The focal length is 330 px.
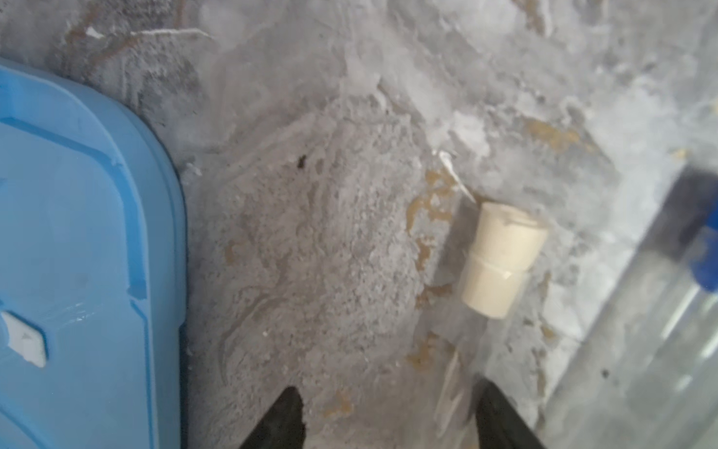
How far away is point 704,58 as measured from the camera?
5.6 centimetres

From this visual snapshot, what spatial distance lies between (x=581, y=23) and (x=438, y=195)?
0.150ft

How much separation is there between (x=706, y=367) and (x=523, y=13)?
8.6cm

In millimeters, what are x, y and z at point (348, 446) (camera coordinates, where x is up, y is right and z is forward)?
(-74, -3, 120)

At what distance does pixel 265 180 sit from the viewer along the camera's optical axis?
0.103m

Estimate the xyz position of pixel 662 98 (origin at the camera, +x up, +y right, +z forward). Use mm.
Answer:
(24, 62, 60)

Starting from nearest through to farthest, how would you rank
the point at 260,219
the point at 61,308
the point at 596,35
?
the point at 596,35, the point at 260,219, the point at 61,308

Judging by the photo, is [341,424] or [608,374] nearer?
[608,374]

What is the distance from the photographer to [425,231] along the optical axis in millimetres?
87

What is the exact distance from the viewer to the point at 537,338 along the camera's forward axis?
0.083 m

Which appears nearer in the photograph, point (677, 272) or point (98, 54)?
point (677, 272)

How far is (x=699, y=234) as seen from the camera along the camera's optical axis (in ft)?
0.203

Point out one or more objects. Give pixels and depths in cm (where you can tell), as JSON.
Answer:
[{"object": "grey marble tabletop", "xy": [310, 243], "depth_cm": 10.3}, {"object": "clear white-capped tube", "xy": [505, 261]}]

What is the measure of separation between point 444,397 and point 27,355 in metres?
0.200

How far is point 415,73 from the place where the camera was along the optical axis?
0.255ft

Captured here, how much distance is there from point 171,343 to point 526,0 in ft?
0.469

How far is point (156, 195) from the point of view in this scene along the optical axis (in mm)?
104

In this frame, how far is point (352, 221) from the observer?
0.313 feet
